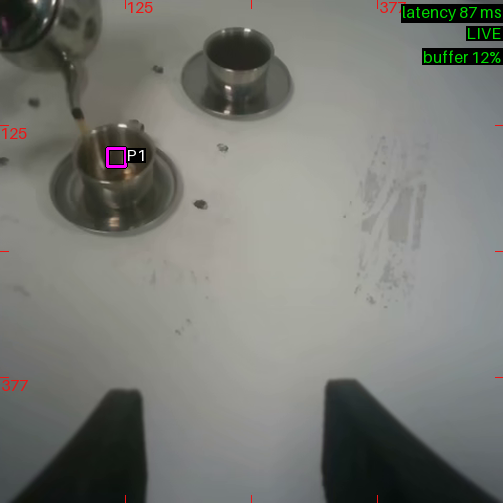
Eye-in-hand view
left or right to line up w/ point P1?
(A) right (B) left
(B) left
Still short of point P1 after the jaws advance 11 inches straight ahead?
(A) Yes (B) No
(A) Yes
